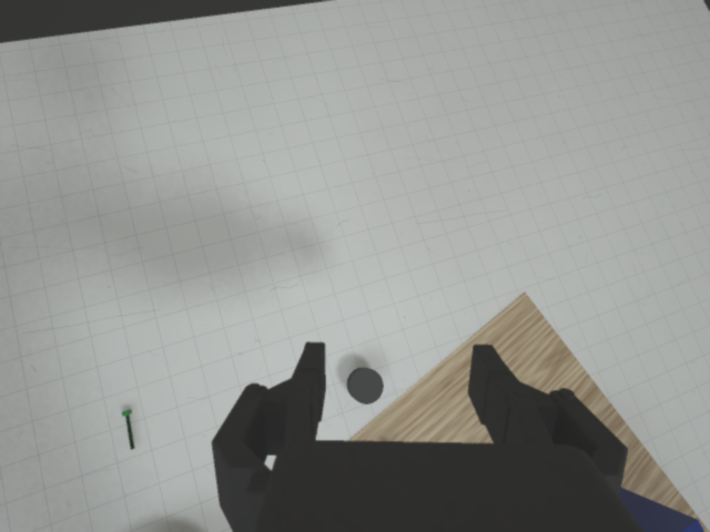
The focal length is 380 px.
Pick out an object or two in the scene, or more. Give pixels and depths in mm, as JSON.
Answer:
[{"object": "cap", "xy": [365, 385], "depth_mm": 263}, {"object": "bolt", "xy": [129, 428], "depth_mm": 244}]

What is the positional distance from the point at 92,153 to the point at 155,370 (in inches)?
6.68

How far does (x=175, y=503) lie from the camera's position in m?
0.243

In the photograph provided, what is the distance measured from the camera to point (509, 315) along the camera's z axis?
0.308 meters

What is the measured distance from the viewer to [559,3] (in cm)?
39.3

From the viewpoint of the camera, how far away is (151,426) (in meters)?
0.250

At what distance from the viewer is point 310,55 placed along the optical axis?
0.331 metres

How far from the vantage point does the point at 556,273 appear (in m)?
0.324

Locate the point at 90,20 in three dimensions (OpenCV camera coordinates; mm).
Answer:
(-817, -759, 1159)

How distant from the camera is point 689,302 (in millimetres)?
340

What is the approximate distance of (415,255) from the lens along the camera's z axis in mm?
306

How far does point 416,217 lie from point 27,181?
291 millimetres

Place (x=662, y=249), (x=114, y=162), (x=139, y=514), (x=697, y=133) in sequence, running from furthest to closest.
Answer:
(x=697, y=133)
(x=662, y=249)
(x=114, y=162)
(x=139, y=514)

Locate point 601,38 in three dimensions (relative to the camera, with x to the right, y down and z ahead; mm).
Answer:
(258, -238, 392)

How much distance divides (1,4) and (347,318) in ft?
5.172

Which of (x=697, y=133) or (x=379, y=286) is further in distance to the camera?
(x=697, y=133)

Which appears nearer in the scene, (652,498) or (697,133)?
(652,498)
